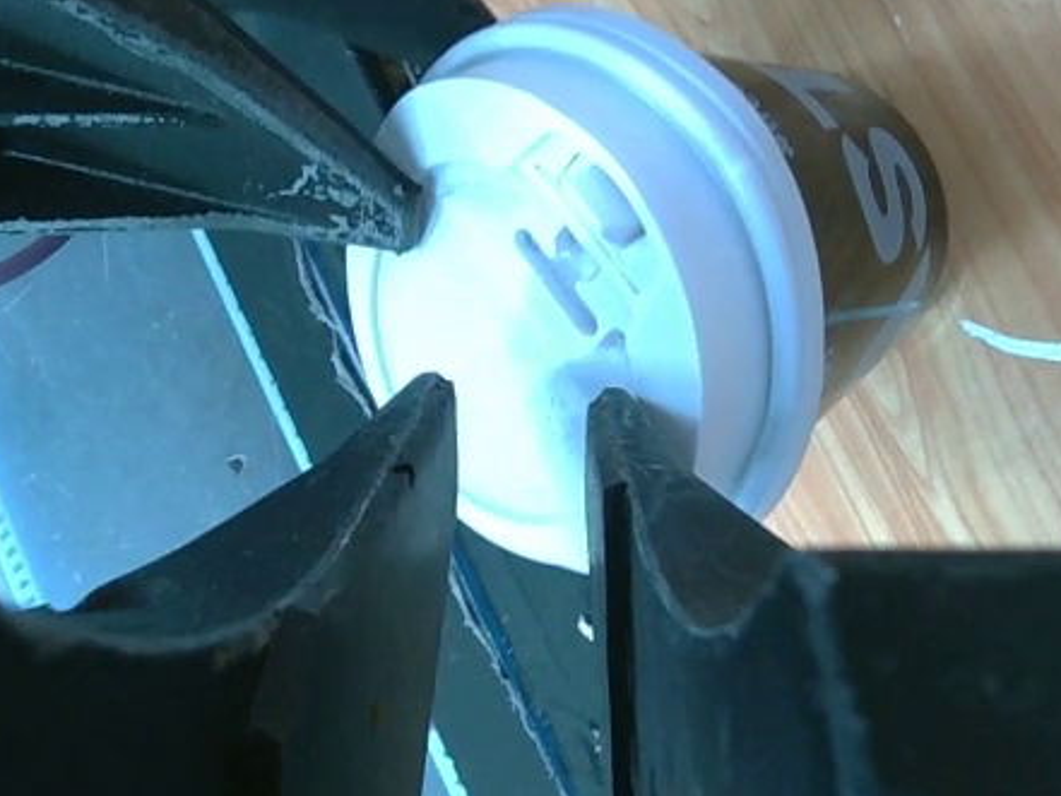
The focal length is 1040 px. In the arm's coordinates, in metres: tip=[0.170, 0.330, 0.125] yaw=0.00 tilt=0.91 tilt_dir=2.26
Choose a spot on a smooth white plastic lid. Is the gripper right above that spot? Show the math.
Smooth white plastic lid: at (609, 268)
Spot straight below the gripper: (538, 392)
Offset right in the picture ≈ 0.014 m
Offset up in the picture ≈ 0.020 m
Picture right, in the arm's axes = (cos(yaw), sin(yaw)) = (cos(0.00), sin(0.00)) = (1.000, 0.000)
Picture up, in the arm's axes = (-sin(yaw), cos(yaw)) = (0.000, 1.000)
Move = offset right * picture right + offset up * picture up = 0.014 * (1.000, 0.000) + 0.020 * (0.000, 1.000) = (0.014, 0.020) m
Target = tip + move = (0.170, 0.330) + (0.014, 0.020) = (0.184, 0.350) m
Distance to move = sqrt(0.014^2 + 0.020^2) = 0.024 m
Lined up (within 0.02 m)? 0.024 >= 0.02, so no
